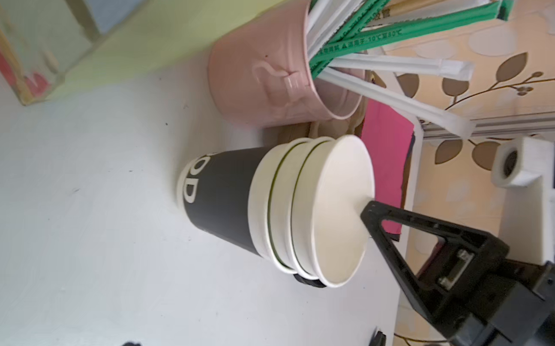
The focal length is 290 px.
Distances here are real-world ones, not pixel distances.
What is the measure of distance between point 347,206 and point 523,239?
113 millimetres

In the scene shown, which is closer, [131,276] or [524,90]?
[131,276]

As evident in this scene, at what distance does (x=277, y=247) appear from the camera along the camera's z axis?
0.169 m

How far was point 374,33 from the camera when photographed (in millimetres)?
234

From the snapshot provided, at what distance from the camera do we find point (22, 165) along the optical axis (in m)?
0.183

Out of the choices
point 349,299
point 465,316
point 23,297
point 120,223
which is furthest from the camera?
point 349,299

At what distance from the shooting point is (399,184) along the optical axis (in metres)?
0.526

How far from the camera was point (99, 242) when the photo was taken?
212 mm

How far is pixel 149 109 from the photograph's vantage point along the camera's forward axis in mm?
241

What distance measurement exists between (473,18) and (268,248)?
0.213 m

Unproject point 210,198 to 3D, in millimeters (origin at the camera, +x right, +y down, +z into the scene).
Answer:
(-48, 18, 208)

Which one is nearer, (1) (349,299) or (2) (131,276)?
(2) (131,276)

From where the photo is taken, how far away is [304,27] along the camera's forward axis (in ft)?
0.672

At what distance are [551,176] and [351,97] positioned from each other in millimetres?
156

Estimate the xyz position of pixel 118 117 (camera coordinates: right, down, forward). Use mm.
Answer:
(-120, -38, 224)

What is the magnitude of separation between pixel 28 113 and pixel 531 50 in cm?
73.8

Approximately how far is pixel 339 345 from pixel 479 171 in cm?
57.6

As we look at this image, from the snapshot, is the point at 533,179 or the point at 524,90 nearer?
the point at 533,179

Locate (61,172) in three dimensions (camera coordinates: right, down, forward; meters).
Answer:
(-0.145, 0.000, 0.197)

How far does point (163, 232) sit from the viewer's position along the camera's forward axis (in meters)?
0.248

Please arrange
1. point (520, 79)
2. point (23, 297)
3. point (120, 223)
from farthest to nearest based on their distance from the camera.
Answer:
point (520, 79) → point (120, 223) → point (23, 297)

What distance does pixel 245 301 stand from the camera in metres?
0.316

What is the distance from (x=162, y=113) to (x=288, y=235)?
0.518ft
